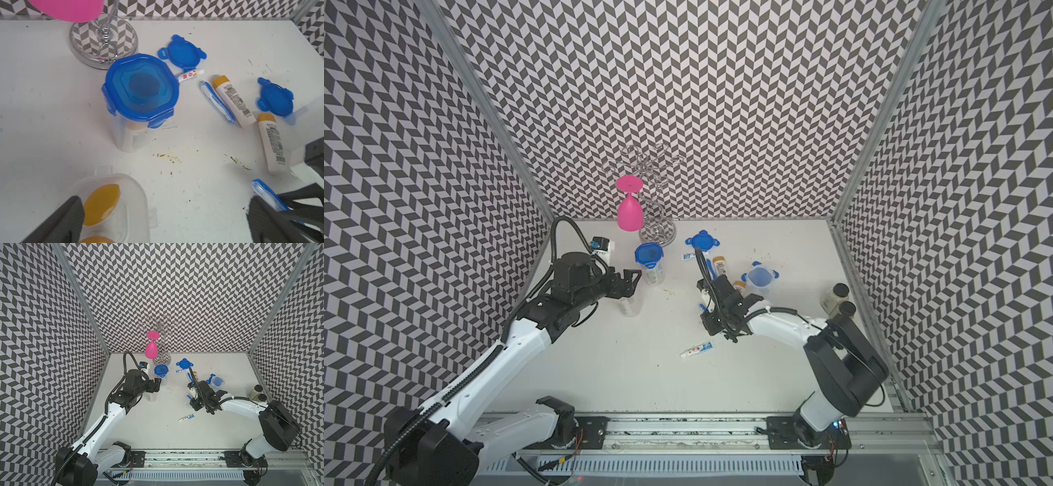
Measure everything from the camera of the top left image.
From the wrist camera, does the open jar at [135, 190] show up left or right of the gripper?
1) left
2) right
1
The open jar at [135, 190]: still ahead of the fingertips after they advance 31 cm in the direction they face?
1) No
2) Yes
1
